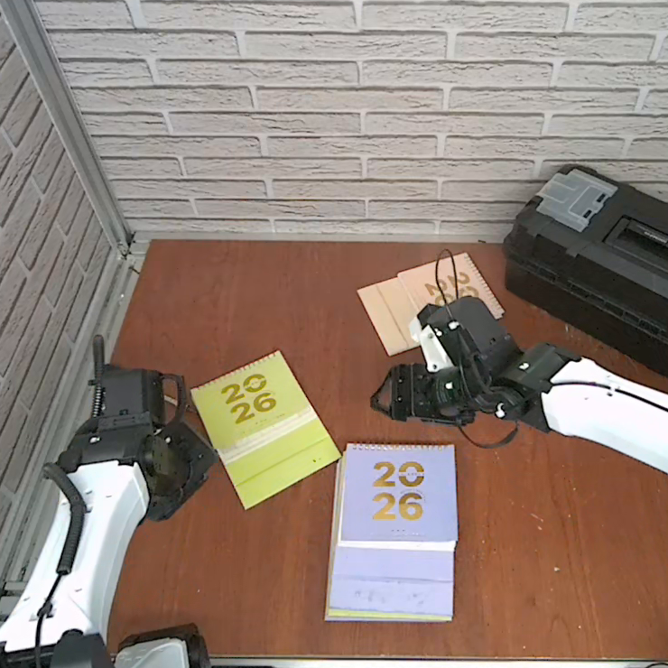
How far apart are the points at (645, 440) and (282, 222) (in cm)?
86.8
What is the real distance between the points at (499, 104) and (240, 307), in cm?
55.4
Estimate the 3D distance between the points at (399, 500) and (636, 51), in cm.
74.9
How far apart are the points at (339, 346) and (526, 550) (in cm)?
42.7
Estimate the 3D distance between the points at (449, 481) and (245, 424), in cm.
31.1
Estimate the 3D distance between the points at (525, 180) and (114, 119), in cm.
71.0
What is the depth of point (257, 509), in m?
0.901
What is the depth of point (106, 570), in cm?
49.4
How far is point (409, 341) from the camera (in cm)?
108.8
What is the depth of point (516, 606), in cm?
83.2
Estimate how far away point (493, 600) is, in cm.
83.3
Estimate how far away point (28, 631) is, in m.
0.427
